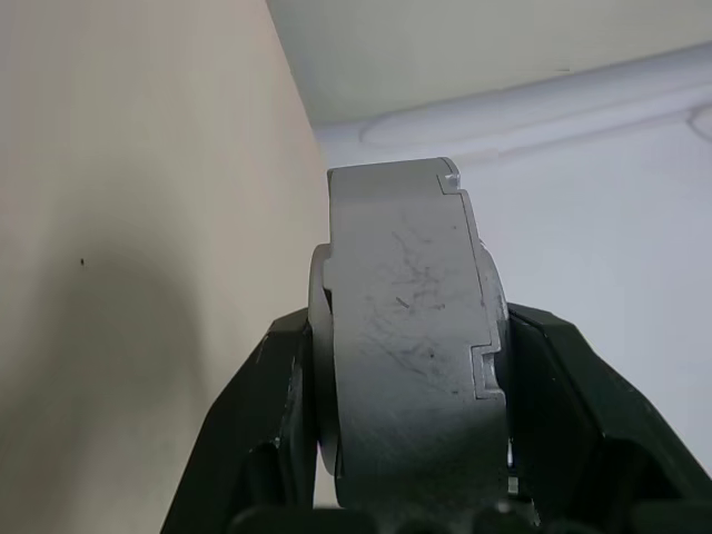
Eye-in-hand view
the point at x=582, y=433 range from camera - 6 centimetres
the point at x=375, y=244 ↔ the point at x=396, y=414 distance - 3 centimetres
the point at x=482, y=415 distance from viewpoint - 7 centimetres
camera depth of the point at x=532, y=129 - 84 centimetres
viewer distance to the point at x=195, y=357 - 17 centimetres
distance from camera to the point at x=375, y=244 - 9 centimetres
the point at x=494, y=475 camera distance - 7 centimetres
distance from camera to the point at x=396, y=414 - 7 centimetres
